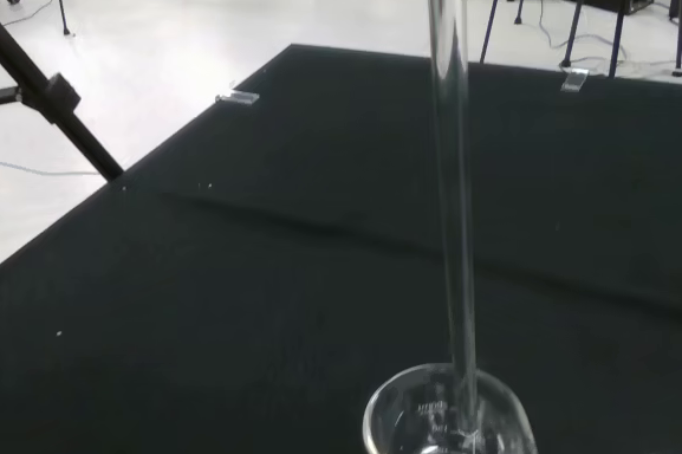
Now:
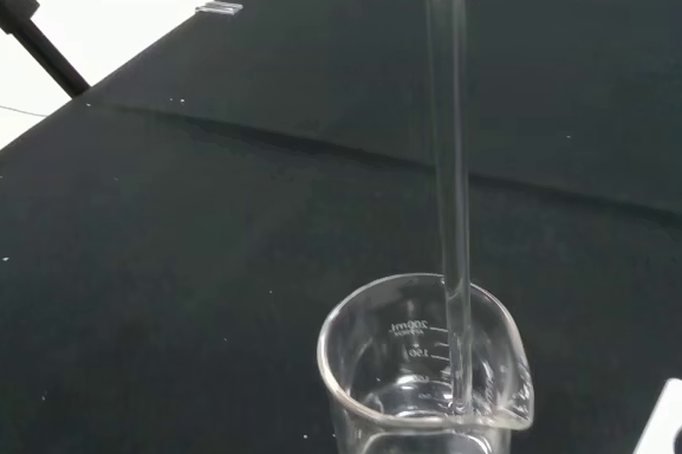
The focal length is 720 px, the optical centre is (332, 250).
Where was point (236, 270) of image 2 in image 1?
[268, 346]
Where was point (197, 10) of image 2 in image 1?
[218, 98]
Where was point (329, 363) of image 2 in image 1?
[372, 436]
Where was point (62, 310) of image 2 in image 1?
[112, 382]
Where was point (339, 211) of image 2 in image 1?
[357, 292]
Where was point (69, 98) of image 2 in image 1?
[104, 180]
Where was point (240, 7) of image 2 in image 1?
[257, 97]
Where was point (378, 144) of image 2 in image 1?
[389, 231]
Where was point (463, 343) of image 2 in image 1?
[479, 421]
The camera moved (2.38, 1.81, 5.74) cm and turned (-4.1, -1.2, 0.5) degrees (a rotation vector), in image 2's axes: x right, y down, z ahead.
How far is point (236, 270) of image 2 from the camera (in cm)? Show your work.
Same point in image 1: (268, 346)
Lens distortion: small
With the camera's turn undone = (268, 346) rotated by (4.1, 1.2, -0.5) degrees = (284, 294)
Shift in x = 284 - 236 = 48 px
Pixels from centre = 284 - 332 = -48 px
Depth = (focal length · move right - pixels from centre · move ahead) / shift = (720 · 2.38 - (-48) · 5.74) / 48 = (1713.6 - (-275.52)) / 48 = 1989.12 / 48 = 41.4 cm
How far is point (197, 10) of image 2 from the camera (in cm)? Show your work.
Same point in image 1: (218, 98)
Lens distortion: small
With the camera's turn undone = (218, 98) rotated by (4.1, 1.2, -0.5) degrees = (230, 45)
Shift in y = 45 - 10 = 35 px
Pixels from centre = 45 - 250 = -205 px
Depth = (focal length · move down - pixels from centre · move ahead) / shift = (720 · 1.81 - (-205) · 5.74) / 35 = (1303.2 - (-1176.7)) / 35 = 2479.9 / 35 = 70.9 cm
